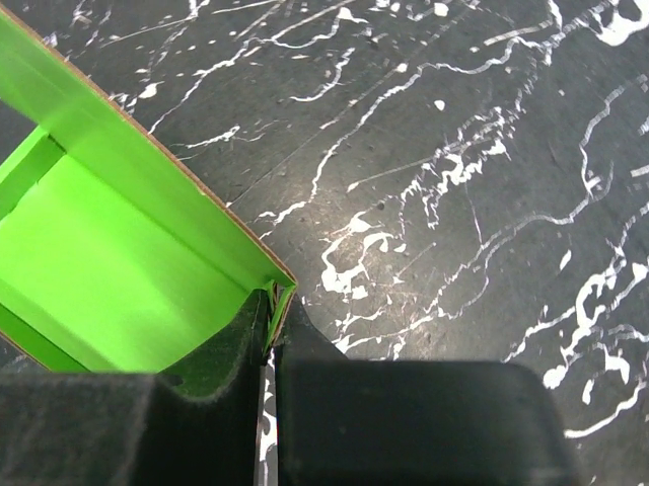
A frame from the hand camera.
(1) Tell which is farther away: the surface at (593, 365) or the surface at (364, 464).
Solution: surface at (593, 365)
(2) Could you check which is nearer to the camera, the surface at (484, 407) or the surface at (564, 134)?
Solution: surface at (484, 407)
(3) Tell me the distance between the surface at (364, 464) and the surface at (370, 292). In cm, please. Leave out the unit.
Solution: 19.6
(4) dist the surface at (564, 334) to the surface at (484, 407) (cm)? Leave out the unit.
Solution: 23.2
